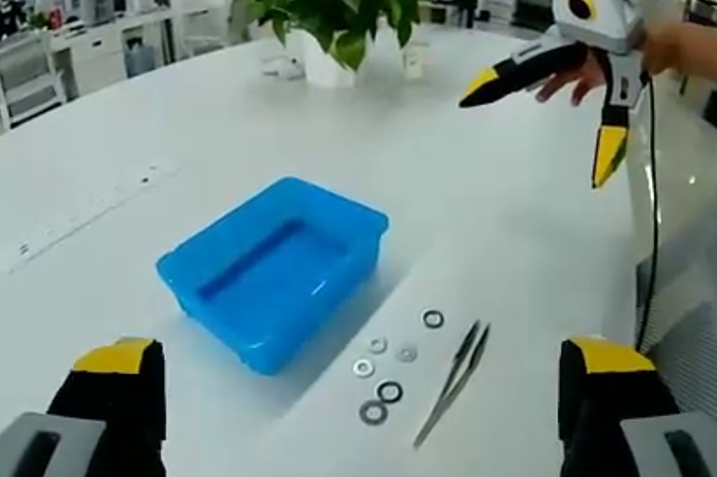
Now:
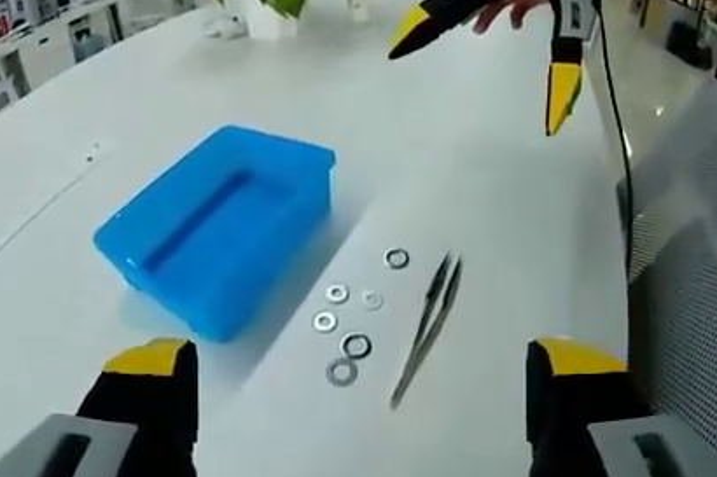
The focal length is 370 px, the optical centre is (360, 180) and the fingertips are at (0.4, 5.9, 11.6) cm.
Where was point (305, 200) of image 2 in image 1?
[355, 258]
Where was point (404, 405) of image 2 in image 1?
[427, 446]
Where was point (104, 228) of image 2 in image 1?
[167, 255]
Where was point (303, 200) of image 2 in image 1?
[353, 258]
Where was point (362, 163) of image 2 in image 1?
[409, 221]
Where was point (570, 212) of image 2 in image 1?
[593, 289]
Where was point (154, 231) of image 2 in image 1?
[213, 264]
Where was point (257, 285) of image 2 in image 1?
[305, 329]
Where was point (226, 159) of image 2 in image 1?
[284, 208]
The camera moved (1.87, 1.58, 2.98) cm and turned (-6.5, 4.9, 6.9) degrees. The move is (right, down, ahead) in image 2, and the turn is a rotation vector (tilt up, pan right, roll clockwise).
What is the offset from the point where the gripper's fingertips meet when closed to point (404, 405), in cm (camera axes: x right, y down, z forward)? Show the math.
Same point in image 1: (427, 446)
Lens distortion: too large to triangulate
Depth ≈ 18.2 cm
Right of the camera ≈ 2.5 cm
Down from the camera ≈ 12.8 cm
From the fingertips = (right, down, depth) − fingertips = (2.5, 12.8, 18.2) − (0.4, 5.9, 11.6) = (2.1, 6.9, 6.6) cm
Between the fingers? no
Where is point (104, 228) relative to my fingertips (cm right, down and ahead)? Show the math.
Same point in image 1: (167, 255)
Lens distortion: too large to triangulate
Depth ≈ 22.2 cm
Right of the camera ≈ -18.8 cm
Down from the camera ≈ 3.5 cm
From the fingertips = (right, down, depth) − fingertips = (-18.8, 3.5, 22.2) − (0.4, 5.9, 11.6) = (-19.2, -2.4, 10.6) cm
Between the fingers? no
